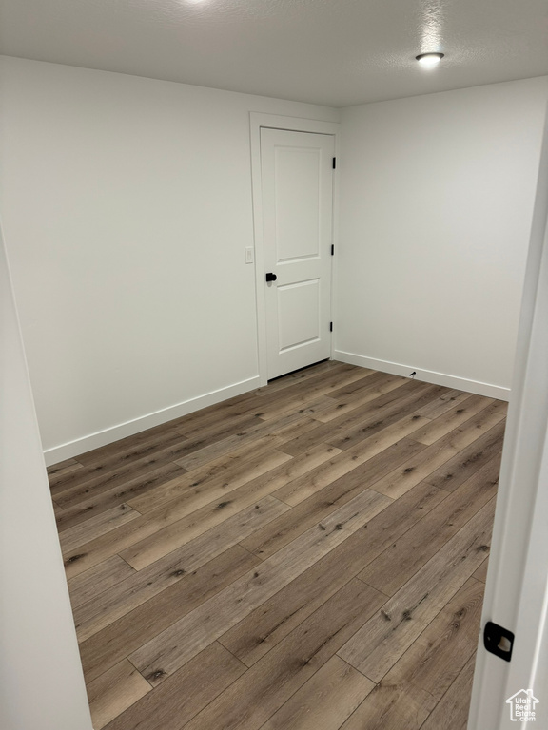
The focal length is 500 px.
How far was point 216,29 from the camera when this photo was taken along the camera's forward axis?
2287 millimetres

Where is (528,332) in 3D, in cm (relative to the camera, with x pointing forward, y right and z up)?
(69, 35, 4)

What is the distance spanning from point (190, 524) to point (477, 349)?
2.83 metres

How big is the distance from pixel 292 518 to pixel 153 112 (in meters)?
2.74

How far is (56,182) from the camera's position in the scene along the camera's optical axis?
2.99 meters

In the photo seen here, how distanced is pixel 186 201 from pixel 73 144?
34.2 inches

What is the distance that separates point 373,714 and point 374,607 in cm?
47

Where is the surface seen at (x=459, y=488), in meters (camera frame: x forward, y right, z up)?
(2.96, 1.09, -0.72)

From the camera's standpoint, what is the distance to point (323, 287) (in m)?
5.03

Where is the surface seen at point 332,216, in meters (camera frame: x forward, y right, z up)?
(4.91, 0.57, 1.45)

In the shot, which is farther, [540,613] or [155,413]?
[155,413]

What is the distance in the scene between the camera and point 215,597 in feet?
7.20

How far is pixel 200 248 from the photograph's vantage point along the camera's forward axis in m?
3.83

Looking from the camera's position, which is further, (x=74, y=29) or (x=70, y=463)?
(x=70, y=463)

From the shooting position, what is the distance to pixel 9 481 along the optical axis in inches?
44.4

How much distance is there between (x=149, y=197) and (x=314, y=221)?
179 centimetres

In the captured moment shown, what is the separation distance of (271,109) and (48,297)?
2352mm

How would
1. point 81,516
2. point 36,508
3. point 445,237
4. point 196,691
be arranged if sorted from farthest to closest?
point 445,237
point 81,516
point 196,691
point 36,508

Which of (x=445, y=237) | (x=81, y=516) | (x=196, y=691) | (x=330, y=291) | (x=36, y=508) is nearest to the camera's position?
(x=36, y=508)

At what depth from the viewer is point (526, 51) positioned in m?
2.79

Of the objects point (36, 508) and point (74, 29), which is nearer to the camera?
point (36, 508)

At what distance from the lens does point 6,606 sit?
3.81ft

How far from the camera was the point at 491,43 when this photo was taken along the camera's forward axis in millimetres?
2621
